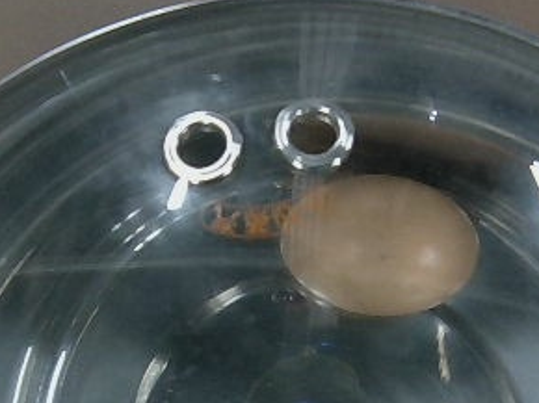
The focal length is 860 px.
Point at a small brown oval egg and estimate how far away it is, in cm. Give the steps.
Location: (378, 244)
Opposite edges: (281, 245), (478, 245)
Span in the image = 478 - 281 = 197 px
Physical span ≈ 5.8 cm
Depth = focal length * physical span / span in the image = 860 * 5.8 / 197 = 25.3 cm
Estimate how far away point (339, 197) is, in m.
0.244
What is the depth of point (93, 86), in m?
0.195
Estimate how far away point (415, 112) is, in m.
0.213
